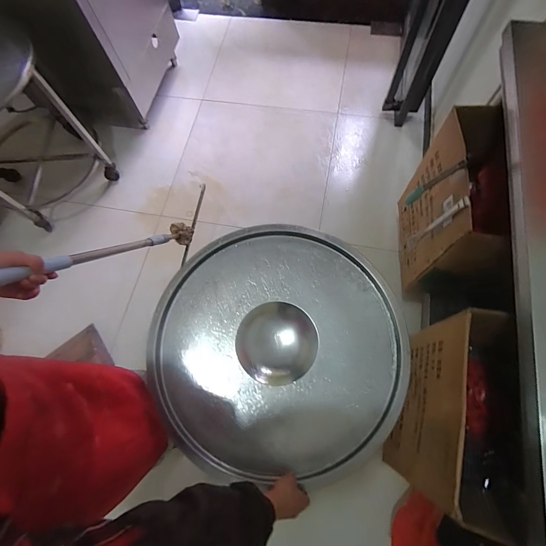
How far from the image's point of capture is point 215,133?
1.618m

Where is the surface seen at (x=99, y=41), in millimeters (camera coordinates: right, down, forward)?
(-666, -887, 1167)

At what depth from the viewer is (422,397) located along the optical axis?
77.9 cm

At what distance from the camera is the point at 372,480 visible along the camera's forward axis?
125.8cm

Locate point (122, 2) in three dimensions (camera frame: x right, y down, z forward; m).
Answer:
(-0.611, -1.097, 1.237)

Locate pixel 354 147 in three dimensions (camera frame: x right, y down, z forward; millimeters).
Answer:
(420, -644, 1565)

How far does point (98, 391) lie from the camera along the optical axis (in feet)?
2.043

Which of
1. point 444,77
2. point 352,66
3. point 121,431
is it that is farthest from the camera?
point 352,66

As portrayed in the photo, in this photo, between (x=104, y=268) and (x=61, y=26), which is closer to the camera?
(x=61, y=26)

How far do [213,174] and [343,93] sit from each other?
2.780 ft

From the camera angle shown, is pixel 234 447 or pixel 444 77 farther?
pixel 444 77

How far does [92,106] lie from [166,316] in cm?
132.0

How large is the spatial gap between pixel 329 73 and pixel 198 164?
92.4cm

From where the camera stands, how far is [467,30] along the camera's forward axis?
3.787 ft

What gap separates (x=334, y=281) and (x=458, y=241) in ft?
1.040

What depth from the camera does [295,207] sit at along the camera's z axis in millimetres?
1561

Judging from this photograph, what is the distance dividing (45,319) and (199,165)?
104.1 cm

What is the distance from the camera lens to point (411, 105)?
1502 millimetres

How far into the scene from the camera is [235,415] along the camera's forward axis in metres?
0.708

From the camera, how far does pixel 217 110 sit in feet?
5.399

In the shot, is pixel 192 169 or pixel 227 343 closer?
pixel 227 343

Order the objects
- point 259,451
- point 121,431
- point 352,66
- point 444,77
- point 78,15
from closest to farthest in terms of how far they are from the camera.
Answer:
point 121,431, point 259,451, point 78,15, point 444,77, point 352,66

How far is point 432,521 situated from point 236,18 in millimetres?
2481
